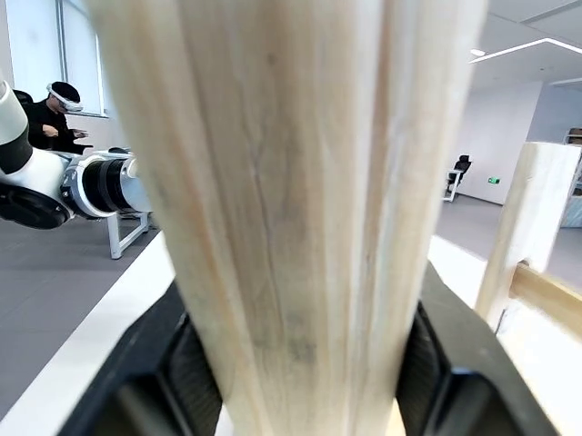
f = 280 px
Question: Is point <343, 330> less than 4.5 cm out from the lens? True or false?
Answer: false

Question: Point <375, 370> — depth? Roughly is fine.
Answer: 6 cm

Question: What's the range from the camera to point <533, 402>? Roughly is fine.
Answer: 5 cm

